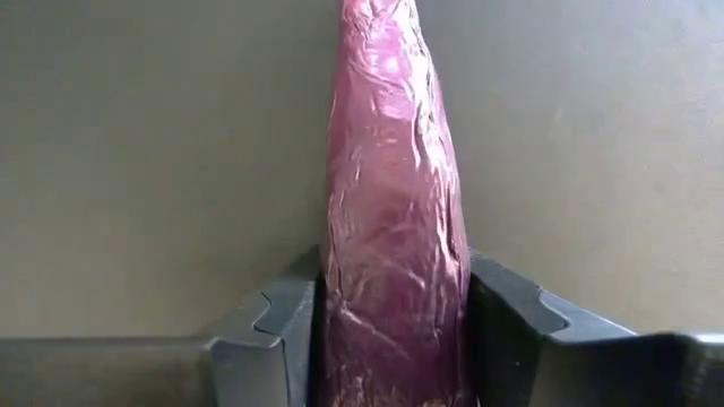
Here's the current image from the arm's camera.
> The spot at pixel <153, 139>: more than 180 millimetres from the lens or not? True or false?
false
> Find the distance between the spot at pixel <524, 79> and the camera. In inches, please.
5.0
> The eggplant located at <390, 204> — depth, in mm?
78
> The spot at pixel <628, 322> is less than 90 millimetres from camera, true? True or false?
false
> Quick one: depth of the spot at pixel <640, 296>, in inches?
4.9
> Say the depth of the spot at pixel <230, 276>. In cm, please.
12.7
